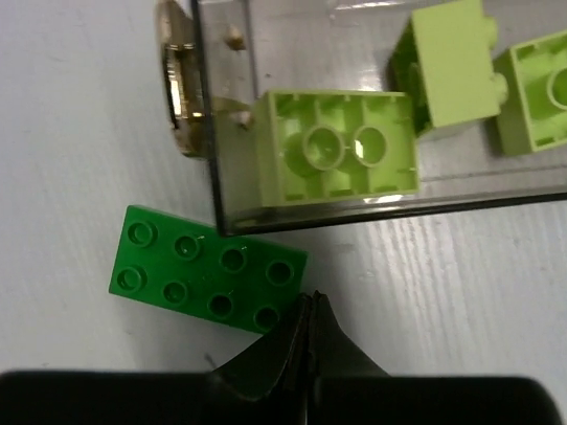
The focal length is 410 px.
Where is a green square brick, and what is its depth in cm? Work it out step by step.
Pixel: (175, 266)
Edge pixels: (118, 248), (296, 296)
Size in the image = √((296 - 118)² + (296 - 248)²) = 184 px
Real size ≈ 6.3 cm
Distance from the camera = focal length × real size / size in the image = 410 × 6.3 / 184 = 14.0 cm
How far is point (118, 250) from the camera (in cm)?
13.9
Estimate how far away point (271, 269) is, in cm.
14.0
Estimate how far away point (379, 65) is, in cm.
14.2
